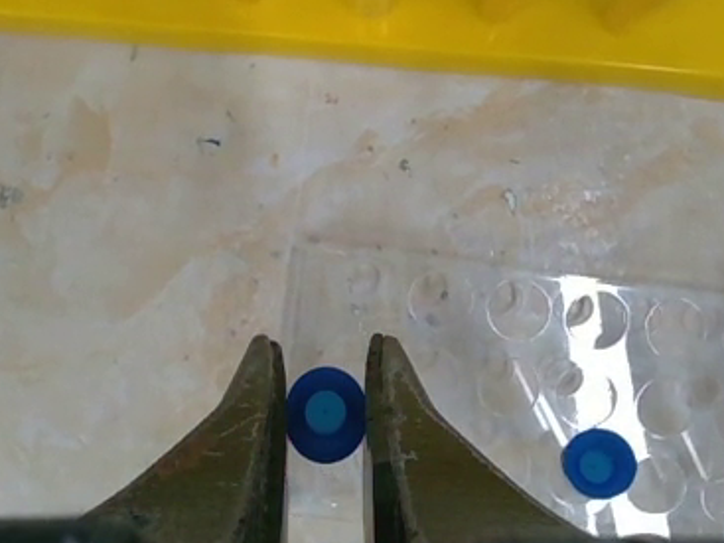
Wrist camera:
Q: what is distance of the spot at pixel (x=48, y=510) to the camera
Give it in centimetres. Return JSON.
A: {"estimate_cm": 24.4}
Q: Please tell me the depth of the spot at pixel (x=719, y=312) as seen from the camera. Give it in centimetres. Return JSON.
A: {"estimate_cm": 23.7}
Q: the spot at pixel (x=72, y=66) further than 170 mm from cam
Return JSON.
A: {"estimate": true}
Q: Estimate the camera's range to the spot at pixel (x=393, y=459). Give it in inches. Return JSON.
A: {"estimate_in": 3.6}
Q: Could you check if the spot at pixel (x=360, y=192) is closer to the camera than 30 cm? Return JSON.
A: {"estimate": true}
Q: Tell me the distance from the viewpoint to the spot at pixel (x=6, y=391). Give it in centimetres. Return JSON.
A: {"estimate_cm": 24.0}
